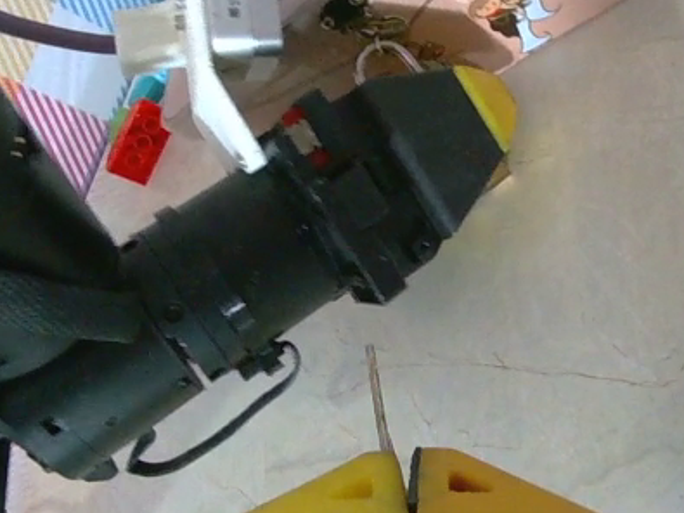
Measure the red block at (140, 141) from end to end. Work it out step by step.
Actual size ≈ 6.3 cm
Edges: (124, 176), (158, 104)
Apparent size = √((158 − 124)² + (176 − 104)²) = 80 px
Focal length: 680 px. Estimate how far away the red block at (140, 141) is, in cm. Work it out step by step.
Distance = focal length × actual size / apparent size = 680 × 6.3 / 80 = 53.5 cm
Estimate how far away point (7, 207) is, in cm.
14.2
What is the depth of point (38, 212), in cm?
14.9
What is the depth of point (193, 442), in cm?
37.2
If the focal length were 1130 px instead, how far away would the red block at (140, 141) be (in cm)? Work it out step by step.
Distance = focal length × actual size / apparent size = 1130 × 6.3 / 80 = 89.0 cm
